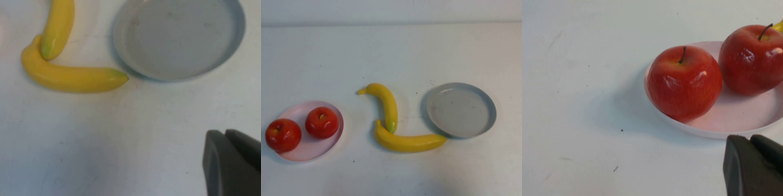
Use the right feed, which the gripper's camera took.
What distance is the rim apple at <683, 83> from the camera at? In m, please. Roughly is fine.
0.24 m.

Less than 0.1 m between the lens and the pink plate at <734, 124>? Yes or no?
No.

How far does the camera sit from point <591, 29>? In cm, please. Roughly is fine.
49 cm.

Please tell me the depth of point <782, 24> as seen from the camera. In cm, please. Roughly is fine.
41 cm.

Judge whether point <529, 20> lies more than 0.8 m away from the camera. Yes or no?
No.

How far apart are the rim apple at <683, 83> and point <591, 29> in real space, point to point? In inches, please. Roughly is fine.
13 in.

